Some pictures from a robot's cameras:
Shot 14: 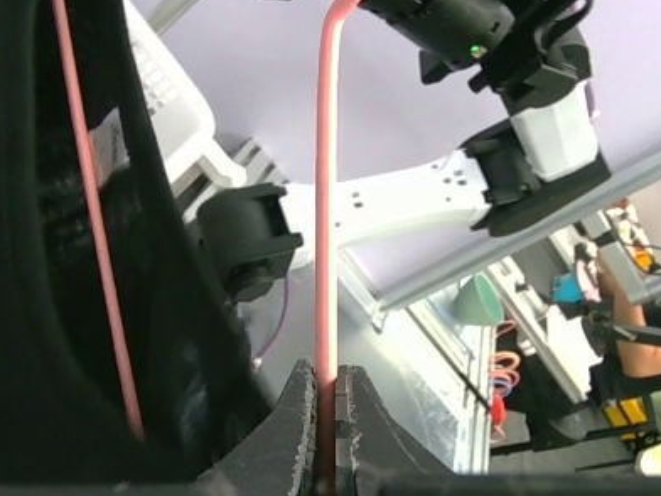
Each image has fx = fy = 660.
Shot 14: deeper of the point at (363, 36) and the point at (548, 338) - The point at (548, 338).
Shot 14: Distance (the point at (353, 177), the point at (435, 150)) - 11.6 cm.
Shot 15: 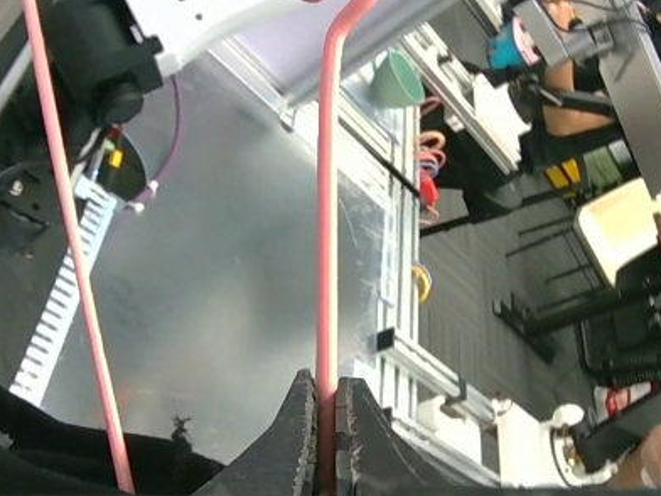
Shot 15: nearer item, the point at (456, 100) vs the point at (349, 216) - The point at (349, 216).
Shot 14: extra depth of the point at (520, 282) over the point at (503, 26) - 109.0 cm.
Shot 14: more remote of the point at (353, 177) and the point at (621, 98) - The point at (353, 177).
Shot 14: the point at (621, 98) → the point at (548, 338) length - 77.4 cm.
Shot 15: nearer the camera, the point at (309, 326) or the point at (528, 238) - The point at (309, 326).
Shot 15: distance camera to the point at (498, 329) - 303.0 cm.
